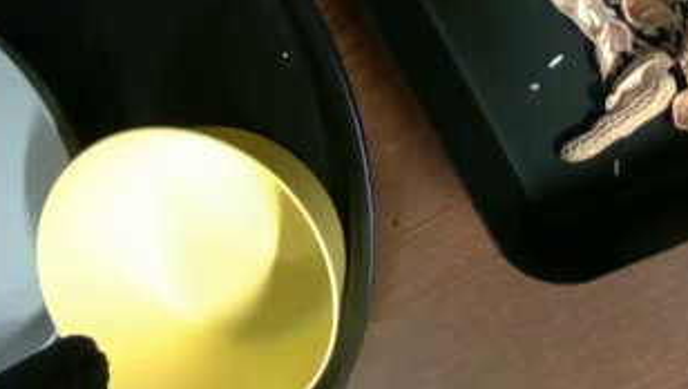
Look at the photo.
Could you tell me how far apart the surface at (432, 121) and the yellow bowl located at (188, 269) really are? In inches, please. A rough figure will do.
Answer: It's about 5 inches.
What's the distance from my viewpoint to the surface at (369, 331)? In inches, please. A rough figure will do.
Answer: 13 inches.
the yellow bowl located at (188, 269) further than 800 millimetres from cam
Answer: No
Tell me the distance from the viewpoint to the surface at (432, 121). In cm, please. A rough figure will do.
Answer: Depth: 25 centimetres.
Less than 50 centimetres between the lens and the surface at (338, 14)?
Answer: Yes
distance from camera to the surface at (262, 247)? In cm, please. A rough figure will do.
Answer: About 31 centimetres.
